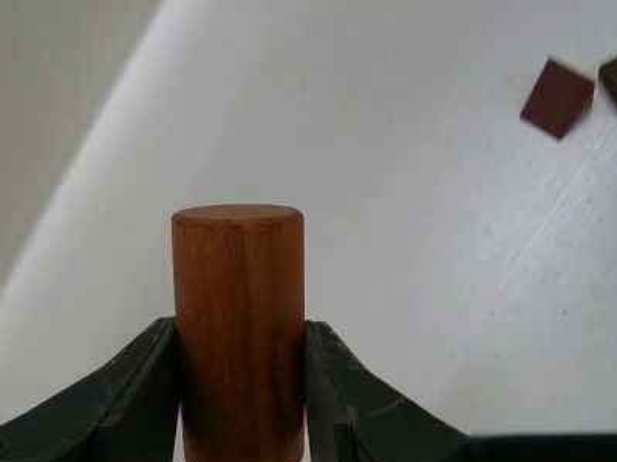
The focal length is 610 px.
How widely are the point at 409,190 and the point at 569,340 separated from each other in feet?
0.42

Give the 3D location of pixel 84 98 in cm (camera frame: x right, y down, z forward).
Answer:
(-18.2, -10.8, 48.5)

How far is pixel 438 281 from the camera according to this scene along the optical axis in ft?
1.23

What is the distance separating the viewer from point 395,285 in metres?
0.39

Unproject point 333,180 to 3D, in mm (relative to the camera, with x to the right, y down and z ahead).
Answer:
(16, -34, 415)

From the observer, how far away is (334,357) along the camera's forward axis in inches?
4.46

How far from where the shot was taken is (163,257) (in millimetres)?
453

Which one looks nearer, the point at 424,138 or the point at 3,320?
the point at 424,138

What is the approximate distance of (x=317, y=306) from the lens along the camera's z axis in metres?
0.40

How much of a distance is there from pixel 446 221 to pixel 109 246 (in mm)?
261

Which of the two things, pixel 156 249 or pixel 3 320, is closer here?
pixel 156 249

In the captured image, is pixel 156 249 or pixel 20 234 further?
pixel 20 234

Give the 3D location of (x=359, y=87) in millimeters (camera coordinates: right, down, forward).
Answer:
(34, -97, 421)

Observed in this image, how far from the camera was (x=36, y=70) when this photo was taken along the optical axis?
43.7 centimetres

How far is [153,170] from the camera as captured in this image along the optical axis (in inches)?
18.54

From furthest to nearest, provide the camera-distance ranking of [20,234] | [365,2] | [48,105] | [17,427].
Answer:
[20,234]
[48,105]
[365,2]
[17,427]

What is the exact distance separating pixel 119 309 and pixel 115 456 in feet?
1.31

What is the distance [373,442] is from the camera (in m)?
0.07

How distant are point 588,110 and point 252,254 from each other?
0.999 ft

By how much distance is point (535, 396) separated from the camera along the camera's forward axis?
344mm

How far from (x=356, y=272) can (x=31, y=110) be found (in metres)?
0.27

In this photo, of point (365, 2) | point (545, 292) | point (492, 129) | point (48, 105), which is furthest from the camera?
point (48, 105)

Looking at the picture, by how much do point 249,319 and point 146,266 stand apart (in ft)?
1.14
